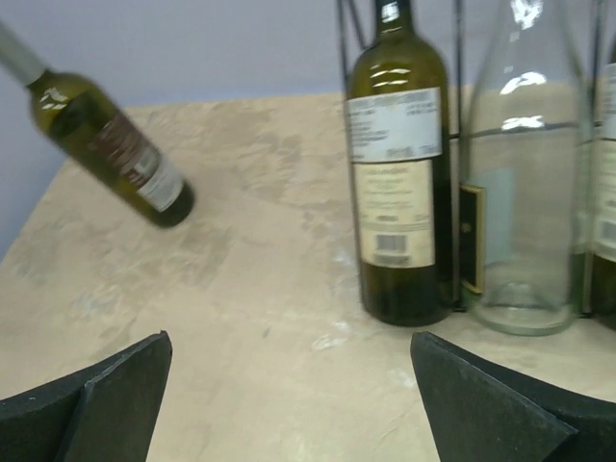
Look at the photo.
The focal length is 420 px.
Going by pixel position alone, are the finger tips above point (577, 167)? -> no
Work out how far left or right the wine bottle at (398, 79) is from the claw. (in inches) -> right 2.9 inches
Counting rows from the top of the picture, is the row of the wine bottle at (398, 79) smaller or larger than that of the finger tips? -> smaller
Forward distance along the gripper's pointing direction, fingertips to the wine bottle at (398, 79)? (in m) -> 0.191 metres
